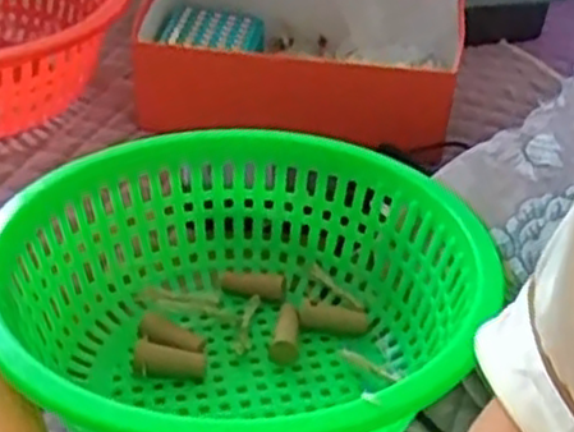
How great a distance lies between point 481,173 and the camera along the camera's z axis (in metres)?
0.693

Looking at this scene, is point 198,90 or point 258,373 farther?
point 198,90

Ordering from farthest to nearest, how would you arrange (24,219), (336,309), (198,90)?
(198,90), (336,309), (24,219)

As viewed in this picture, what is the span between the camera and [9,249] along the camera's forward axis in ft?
2.007

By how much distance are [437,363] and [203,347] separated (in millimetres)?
214

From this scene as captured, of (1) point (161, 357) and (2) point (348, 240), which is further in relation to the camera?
(2) point (348, 240)

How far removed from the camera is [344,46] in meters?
0.934

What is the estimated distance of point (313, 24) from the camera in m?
0.992

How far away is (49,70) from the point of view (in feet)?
2.660

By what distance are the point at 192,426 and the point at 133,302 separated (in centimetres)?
26.7

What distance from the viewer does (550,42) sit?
130.0 cm

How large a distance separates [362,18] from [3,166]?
0.378 m

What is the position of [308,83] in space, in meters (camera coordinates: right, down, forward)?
(0.019, -0.118, 0.828)

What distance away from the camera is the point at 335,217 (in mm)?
739

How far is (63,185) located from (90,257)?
6.4 cm

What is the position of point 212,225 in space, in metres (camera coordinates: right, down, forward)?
(-0.060, 0.008, 0.759)

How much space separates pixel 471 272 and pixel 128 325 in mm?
259

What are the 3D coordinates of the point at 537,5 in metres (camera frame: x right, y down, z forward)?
(0.301, -0.253, 1.111)

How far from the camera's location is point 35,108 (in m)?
0.865

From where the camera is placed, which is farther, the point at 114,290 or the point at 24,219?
the point at 114,290

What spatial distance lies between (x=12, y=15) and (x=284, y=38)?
298mm

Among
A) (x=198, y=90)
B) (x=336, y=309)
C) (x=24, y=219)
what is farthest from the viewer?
(x=198, y=90)

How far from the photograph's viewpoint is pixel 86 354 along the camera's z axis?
0.679m
